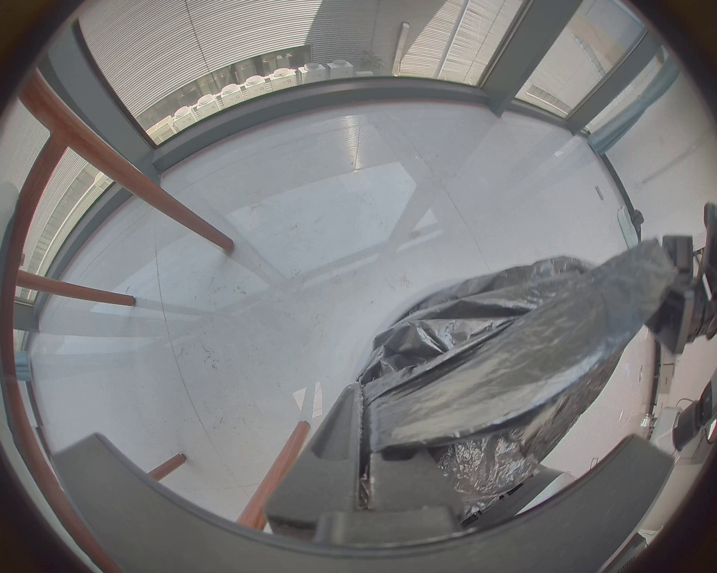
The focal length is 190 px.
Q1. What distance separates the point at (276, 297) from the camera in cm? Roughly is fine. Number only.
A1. 38

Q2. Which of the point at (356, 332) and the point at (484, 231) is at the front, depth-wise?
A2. point at (356, 332)

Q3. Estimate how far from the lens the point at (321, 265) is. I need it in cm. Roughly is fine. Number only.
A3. 41

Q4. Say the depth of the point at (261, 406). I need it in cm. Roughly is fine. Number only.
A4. 33

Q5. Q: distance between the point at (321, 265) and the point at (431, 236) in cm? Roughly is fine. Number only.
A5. 26

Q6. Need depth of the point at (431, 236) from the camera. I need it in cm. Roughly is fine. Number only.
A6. 44

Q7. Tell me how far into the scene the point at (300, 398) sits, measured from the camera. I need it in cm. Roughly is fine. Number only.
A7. 34

